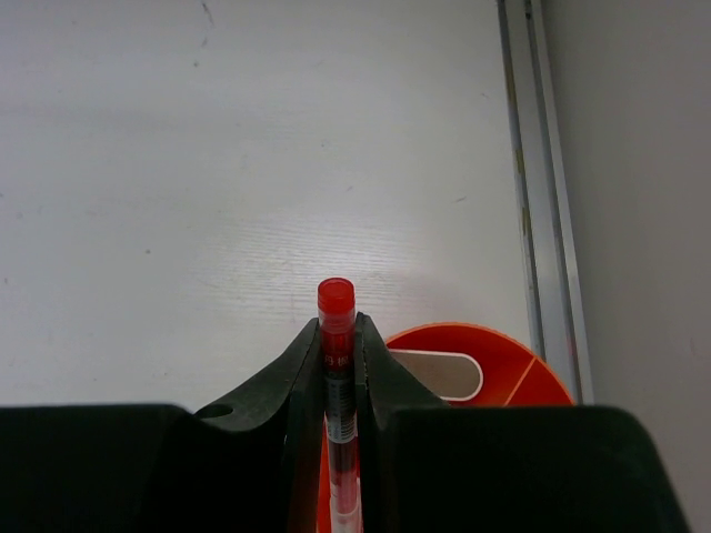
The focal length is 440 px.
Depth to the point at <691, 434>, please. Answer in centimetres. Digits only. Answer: 30.9
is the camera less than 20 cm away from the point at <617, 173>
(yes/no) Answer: no
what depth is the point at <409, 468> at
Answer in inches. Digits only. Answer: 1.3
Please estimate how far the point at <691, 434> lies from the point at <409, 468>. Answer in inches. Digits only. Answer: 14.8
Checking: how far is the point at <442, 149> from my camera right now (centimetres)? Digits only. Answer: 36.3
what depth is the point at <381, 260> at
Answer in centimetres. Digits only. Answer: 33.0
